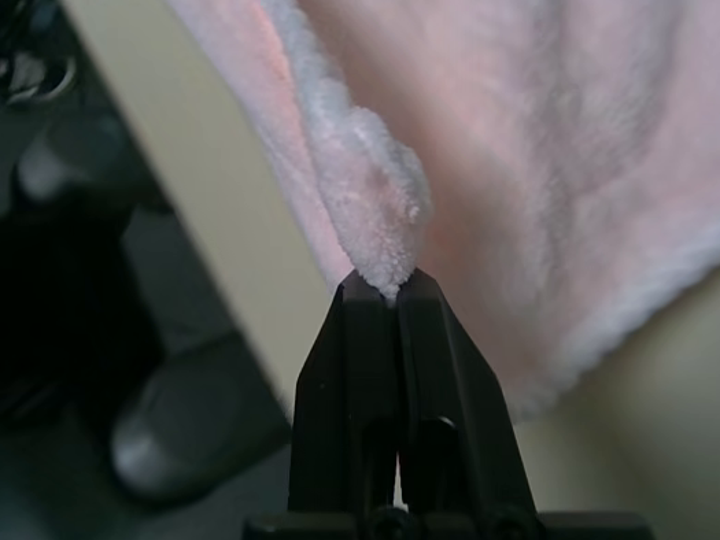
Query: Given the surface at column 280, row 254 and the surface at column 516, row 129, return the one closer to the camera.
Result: The surface at column 516, row 129.
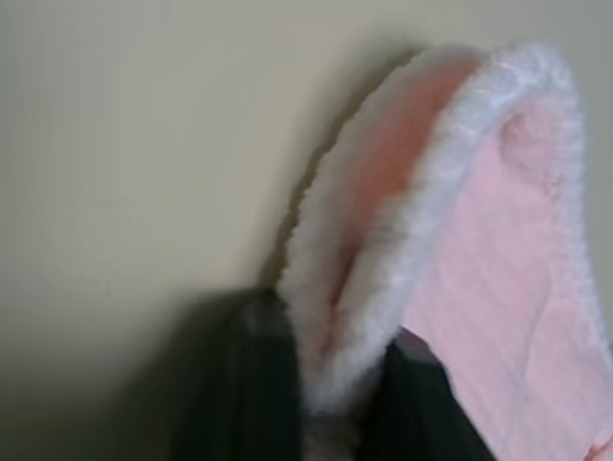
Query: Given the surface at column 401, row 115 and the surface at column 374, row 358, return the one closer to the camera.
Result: The surface at column 374, row 358.
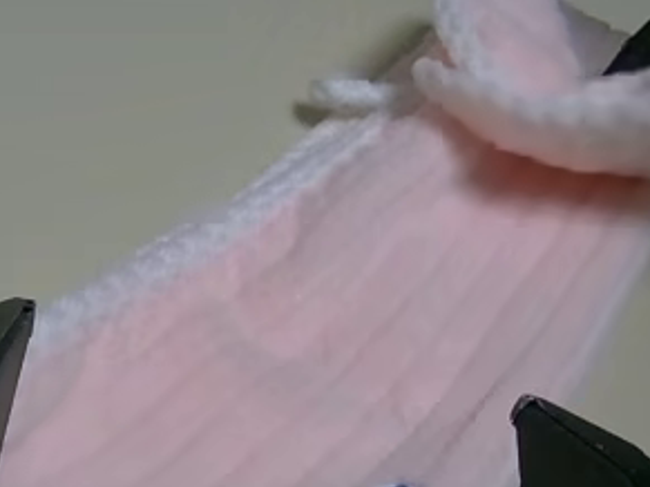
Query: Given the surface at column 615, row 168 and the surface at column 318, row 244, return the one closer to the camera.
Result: The surface at column 318, row 244.
